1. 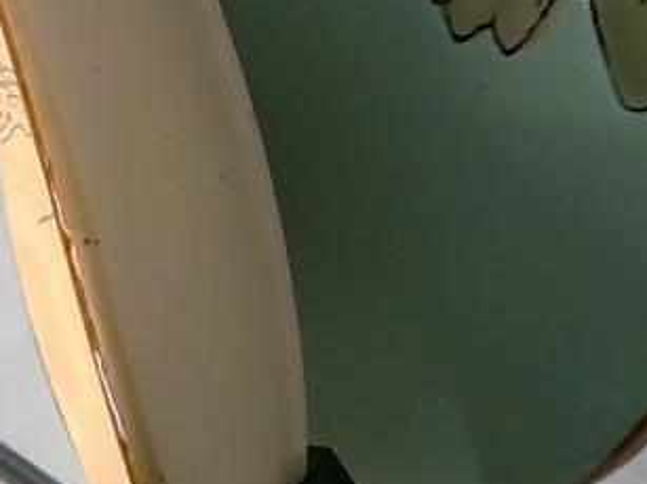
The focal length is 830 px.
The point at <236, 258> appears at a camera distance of 0.096 m.
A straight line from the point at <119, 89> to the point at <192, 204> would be 0.014 m long.
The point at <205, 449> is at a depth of 0.088 m.
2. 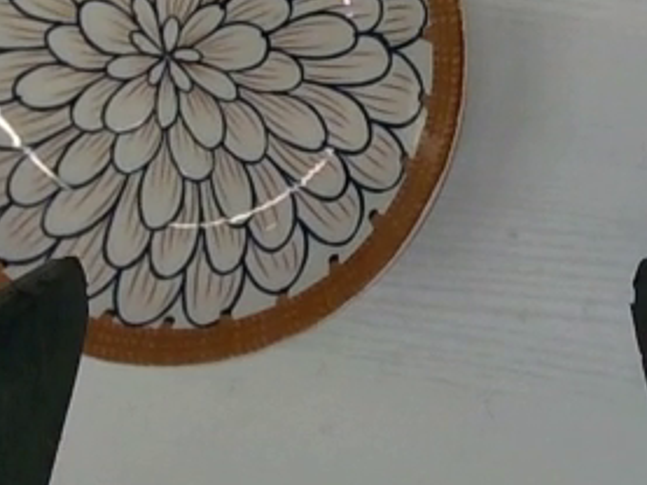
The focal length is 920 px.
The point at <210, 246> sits 0.321 m from the camera.
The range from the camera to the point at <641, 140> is 0.309 m.
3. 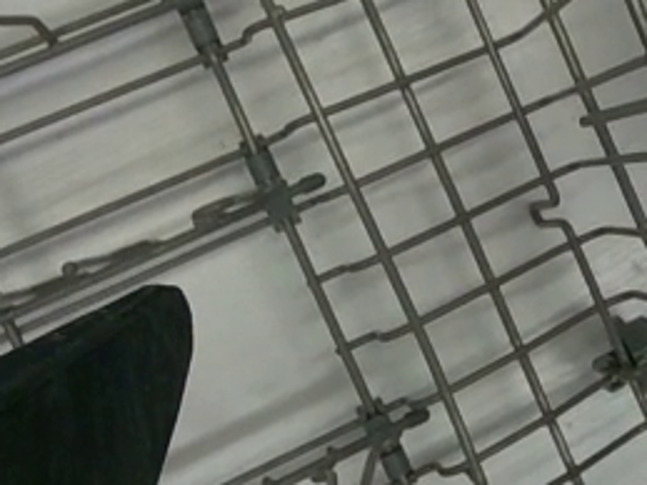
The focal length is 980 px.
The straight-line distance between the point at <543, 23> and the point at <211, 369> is 0.203 m.
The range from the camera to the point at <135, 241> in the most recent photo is 0.409 m.
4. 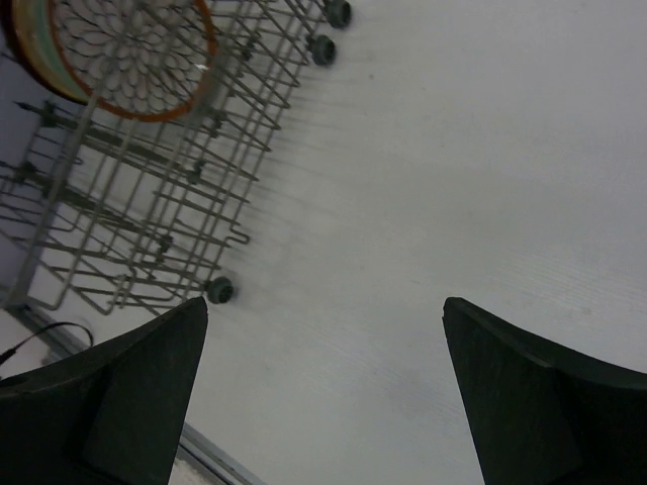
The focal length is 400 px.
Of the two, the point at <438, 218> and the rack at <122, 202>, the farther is the rack at <122, 202>.
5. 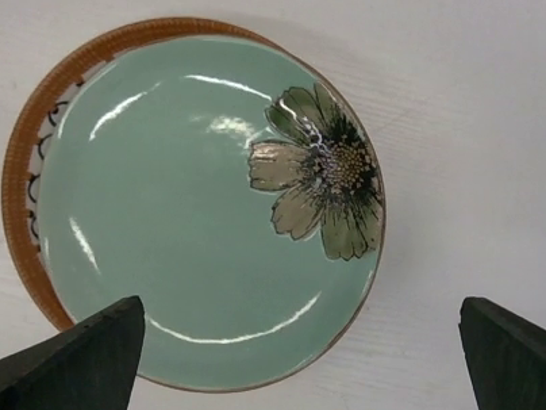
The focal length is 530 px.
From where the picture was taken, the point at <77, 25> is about 0.336 m away.
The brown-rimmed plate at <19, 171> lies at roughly 0.301 m from the camera.
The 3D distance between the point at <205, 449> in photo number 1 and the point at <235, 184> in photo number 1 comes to 0.031 m.
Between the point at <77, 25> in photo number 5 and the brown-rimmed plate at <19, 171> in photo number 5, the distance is 0.100 m.
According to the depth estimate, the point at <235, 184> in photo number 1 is 0.097 m from the camera.
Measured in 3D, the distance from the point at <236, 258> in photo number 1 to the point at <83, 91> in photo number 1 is 0.026 m.
